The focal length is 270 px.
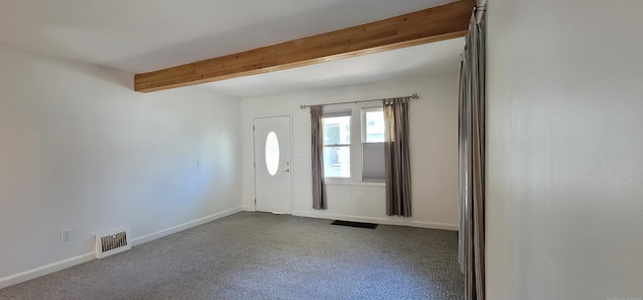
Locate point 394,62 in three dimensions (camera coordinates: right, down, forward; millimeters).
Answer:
(954, -1155, 3630)

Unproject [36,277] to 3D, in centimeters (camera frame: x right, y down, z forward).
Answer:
(-303, 135, 290)

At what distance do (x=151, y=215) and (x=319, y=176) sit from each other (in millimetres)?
2729

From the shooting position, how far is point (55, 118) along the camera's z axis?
3.11 metres

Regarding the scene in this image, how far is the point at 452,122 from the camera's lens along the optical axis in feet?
13.9

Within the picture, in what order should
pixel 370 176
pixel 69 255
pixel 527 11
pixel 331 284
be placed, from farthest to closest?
pixel 370 176 → pixel 69 255 → pixel 331 284 → pixel 527 11

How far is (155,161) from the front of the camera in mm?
4157

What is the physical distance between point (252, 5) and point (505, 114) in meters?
1.86

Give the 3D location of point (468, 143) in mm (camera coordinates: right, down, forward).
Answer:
(1118, -50, 2104)

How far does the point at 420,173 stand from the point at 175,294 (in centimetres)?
364

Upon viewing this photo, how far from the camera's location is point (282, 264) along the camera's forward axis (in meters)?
3.12

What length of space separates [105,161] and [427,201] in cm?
463

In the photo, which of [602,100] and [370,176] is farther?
[370,176]

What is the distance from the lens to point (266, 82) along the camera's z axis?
450 cm

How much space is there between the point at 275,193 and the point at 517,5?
5038 millimetres

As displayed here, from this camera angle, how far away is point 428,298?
2390 mm

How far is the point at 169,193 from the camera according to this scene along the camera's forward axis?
437 cm

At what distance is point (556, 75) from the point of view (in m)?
0.75

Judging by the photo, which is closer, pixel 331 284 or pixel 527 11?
pixel 527 11

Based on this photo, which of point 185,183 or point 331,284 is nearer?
point 331,284

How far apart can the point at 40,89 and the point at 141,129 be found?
115cm

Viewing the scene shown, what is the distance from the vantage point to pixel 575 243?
648mm

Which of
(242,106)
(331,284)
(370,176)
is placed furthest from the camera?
(242,106)
